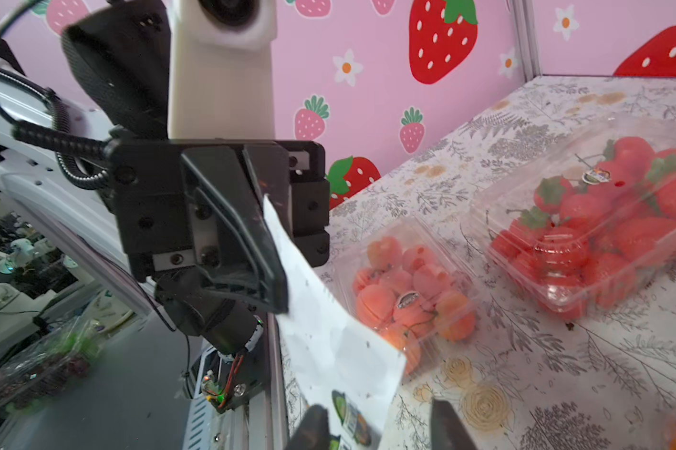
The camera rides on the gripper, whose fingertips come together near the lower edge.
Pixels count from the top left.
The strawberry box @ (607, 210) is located 11.5 inches from the end effector's fingertips.
